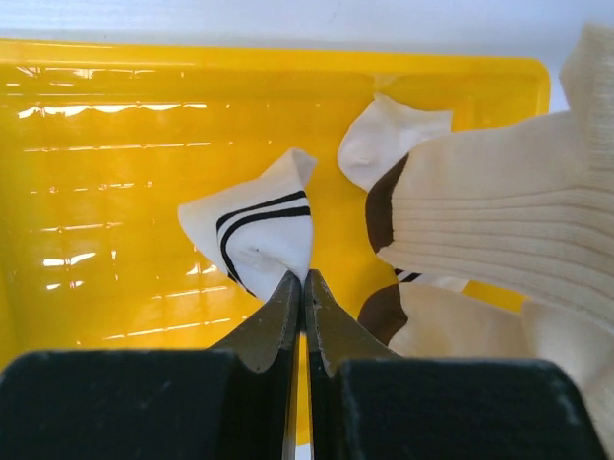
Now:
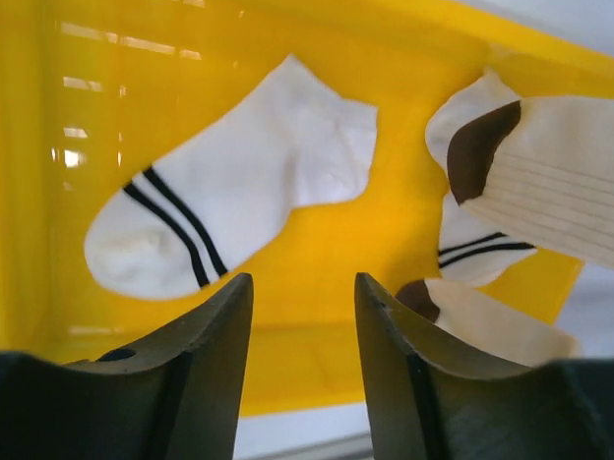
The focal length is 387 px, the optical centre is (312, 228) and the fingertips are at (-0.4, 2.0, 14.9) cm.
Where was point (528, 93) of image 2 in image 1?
[429, 105]
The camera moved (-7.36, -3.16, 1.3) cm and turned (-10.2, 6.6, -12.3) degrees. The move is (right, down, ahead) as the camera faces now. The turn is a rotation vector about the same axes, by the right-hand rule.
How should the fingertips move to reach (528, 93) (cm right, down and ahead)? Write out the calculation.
Same point in image 1: (429, 105)
Lens distortion: small
Without the rotation = (429, 105) rotated by (10.2, -6.6, 12.3) degrees = (420, 55)
Parallax in x = 420 - 528 = -108 px
Pixels from centre = 420 - 312 = 108 px
Depth = (focal length · move right - pixels from centre · move ahead) / parallax = (387 · (-7.36) - 108 · 1.3) / (-108) = (-2848.32 - 140.4) / (-108) = -2988.72 / (-108) = 27.7 cm
Right of the camera ≈ 15.7 cm
Down from the camera ≈ -9.8 cm
From the fingertips = (right, down, depth) - fingertips = (15.7, -9.8, 27.7) - (-0.4, 2.0, 14.9) = (16.1, -11.8, 12.8) cm
Between the fingers? no
